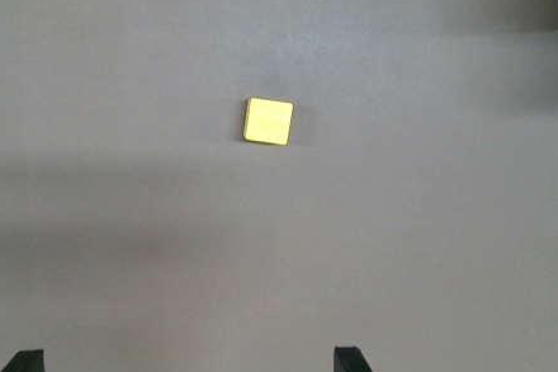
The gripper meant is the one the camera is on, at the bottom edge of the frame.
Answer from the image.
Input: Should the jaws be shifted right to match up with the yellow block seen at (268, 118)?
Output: yes
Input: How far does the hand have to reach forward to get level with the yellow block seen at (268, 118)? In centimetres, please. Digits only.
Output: 43.1
